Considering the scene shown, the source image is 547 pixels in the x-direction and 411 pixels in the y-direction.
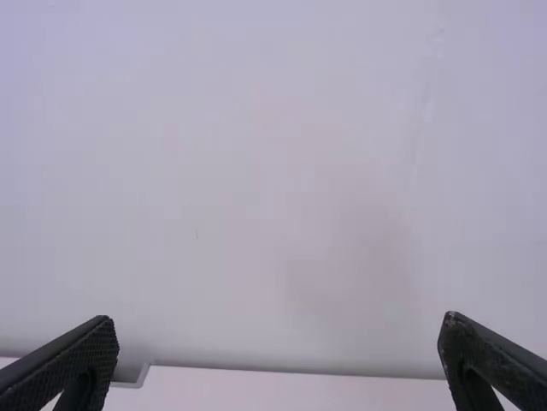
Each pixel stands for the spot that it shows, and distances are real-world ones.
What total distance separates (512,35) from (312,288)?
283 millimetres

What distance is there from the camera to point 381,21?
242mm

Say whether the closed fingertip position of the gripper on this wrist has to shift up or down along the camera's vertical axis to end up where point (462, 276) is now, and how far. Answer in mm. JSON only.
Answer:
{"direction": "down", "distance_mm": 35}

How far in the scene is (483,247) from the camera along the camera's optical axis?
1.085ft

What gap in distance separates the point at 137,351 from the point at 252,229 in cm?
26.7

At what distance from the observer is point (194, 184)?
1.051 ft

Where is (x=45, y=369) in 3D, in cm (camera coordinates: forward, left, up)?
(6.8, 4.7, -3.3)

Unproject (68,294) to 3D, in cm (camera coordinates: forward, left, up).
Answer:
(41.4, 25.6, -10.5)

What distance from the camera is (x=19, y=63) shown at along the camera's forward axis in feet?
0.913

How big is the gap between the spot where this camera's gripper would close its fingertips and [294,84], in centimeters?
22.0

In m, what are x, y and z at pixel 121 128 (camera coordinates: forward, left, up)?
(0.298, 0.137, 0.073)

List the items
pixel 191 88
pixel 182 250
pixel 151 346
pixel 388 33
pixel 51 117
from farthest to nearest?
pixel 151 346 → pixel 182 250 → pixel 51 117 → pixel 191 88 → pixel 388 33

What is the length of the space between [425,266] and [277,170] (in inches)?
7.30

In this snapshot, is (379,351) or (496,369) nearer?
(496,369)

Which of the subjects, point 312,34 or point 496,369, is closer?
point 496,369

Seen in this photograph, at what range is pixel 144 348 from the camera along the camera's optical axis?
1.485 feet

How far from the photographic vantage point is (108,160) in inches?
12.43

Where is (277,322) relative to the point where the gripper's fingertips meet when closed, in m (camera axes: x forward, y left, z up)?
(0.310, -0.003, -0.101)

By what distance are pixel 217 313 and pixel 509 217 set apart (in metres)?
0.328

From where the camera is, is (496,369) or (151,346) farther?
(151,346)

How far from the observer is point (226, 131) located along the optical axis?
29.2 centimetres

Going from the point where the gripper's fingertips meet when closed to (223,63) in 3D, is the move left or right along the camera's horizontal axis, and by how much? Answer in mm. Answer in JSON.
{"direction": "left", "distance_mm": 41}

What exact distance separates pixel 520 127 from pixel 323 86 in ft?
0.540

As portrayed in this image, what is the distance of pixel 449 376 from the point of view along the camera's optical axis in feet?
0.293

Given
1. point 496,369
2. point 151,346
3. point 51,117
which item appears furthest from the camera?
point 151,346

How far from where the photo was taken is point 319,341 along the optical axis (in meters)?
0.416

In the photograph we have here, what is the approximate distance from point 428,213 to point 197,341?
32.1 centimetres
